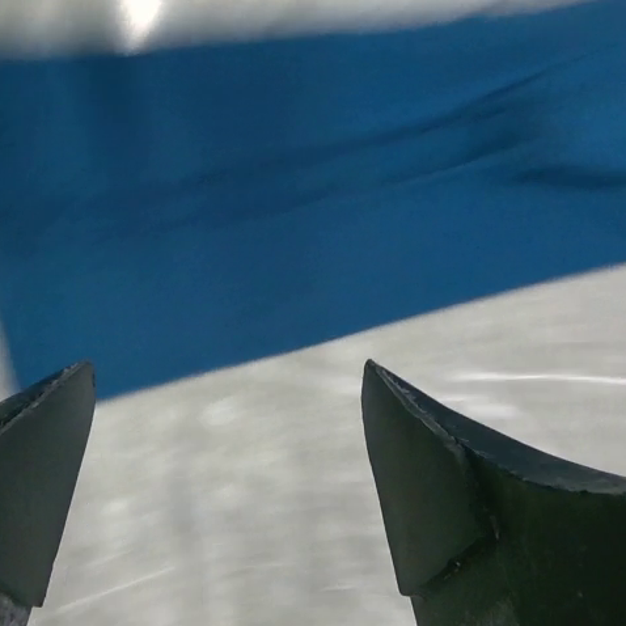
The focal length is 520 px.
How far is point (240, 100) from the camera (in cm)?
35.8
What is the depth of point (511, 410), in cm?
43.8
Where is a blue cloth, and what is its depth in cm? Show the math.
Pixel: (204, 208)
Edges: (302, 39), (331, 336)
Apparent span = √((331 − 302)² + (336 − 39)²) = 298 px
Physical span ≈ 21.8 cm
Distance from the camera = focal length × physical span / apparent span = 520 × 21.8 / 298 = 38.0 cm
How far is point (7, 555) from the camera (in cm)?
9.7
